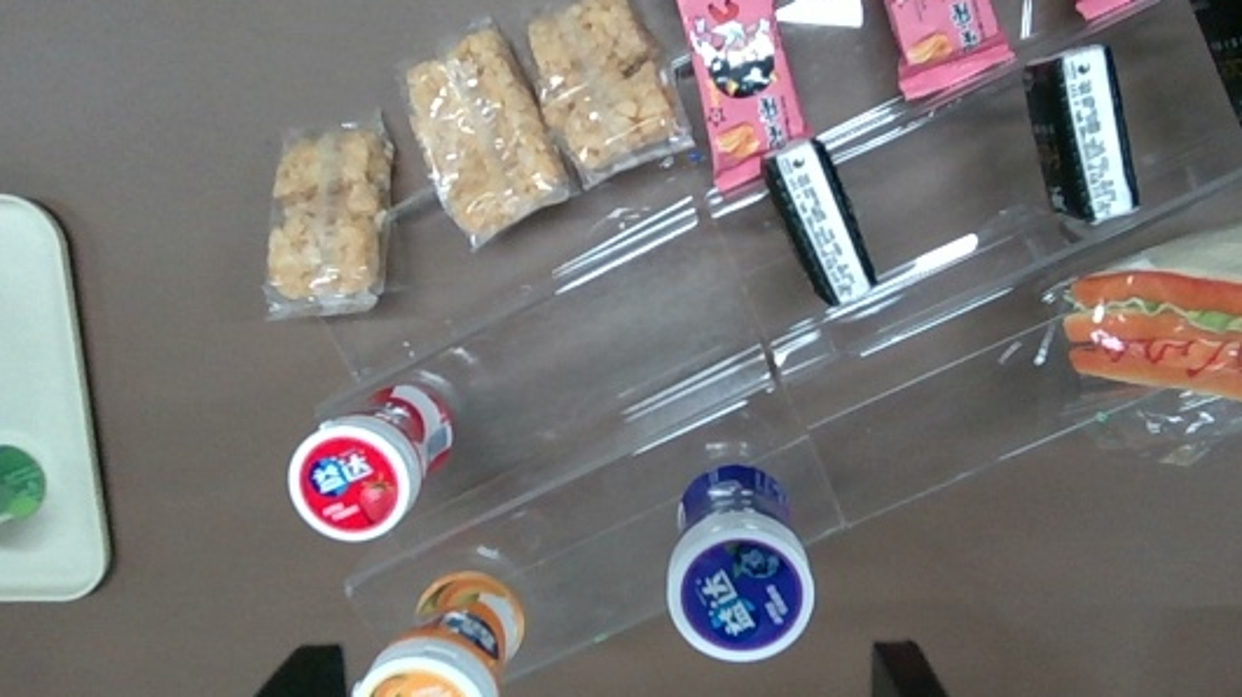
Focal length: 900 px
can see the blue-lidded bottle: 1
